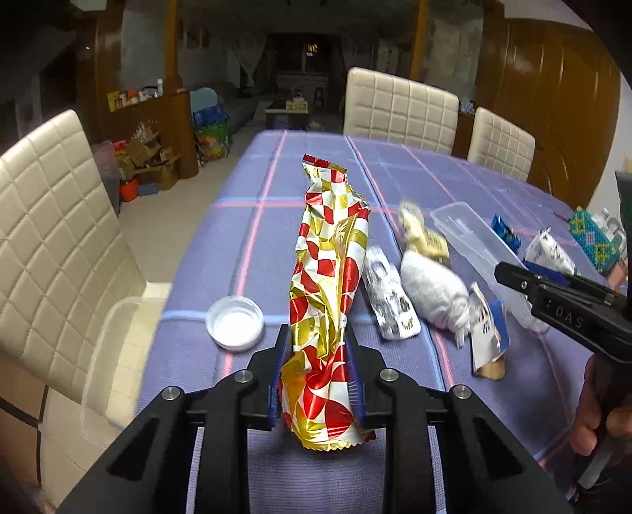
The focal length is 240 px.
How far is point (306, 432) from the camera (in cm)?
8.5
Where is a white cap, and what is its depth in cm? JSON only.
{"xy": [234, 322], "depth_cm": 16.4}
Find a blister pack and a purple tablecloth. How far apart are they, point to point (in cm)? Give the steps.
Blister pack: pixel (389, 300), depth ~ 17.2 cm
Purple tablecloth: pixel (252, 245), depth ~ 23.1 cm
Gap in the image plane ~ 12.4 cm
Depth gap = 23.1 - 17.2 = 5.9 cm
Straight-line distance = sqrt(gap in the image plane**2 + depth gap**2) = sqrt(12.4**2 + 5.9**2) = 13.7 cm
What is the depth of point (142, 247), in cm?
130.1
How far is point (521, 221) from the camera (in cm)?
35.8
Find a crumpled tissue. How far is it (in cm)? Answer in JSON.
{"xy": [432, 292], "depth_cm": 16.8}
